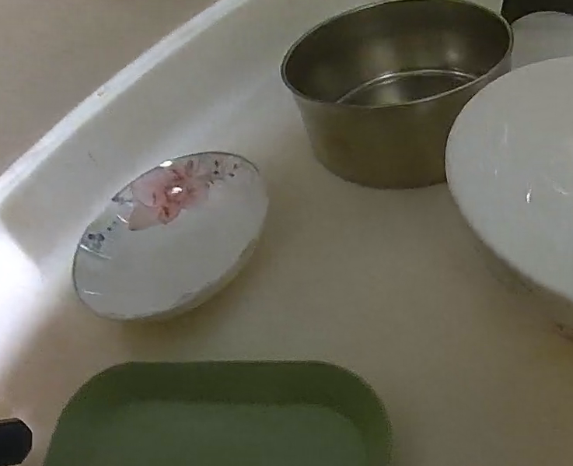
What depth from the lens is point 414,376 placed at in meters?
0.207

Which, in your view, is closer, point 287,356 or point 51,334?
point 287,356

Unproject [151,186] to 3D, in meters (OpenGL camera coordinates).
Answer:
(-0.076, 0.028, -0.319)

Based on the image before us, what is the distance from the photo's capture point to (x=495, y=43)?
27.2 centimetres

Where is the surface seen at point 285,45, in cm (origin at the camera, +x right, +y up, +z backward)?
(-0.2, 13.4, -39.7)

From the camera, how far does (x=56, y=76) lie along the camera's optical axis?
0.305m

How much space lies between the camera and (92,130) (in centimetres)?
31.9

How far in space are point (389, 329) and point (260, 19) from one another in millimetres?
245

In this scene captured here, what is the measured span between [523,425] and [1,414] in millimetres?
245

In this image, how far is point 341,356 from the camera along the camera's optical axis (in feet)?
0.730

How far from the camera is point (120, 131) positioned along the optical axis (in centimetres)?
33.3

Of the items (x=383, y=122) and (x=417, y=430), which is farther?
(x=383, y=122)

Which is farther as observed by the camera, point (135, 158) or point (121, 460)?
point (135, 158)

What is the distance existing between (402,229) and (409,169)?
0.028 m

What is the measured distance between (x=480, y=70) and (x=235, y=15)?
0.161m

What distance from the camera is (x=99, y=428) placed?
232 mm

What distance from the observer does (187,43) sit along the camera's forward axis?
0.345m

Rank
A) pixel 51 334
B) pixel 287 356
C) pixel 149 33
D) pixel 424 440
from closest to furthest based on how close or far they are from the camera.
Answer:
pixel 424 440 → pixel 287 356 → pixel 51 334 → pixel 149 33

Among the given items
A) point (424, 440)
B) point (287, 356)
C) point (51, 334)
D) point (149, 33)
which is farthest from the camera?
point (149, 33)

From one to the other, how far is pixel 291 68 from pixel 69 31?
0.128 metres

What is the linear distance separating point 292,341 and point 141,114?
0.181 m

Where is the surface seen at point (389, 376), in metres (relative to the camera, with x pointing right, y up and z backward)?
(0.039, -0.053, -0.210)

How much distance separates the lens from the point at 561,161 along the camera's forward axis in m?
0.196
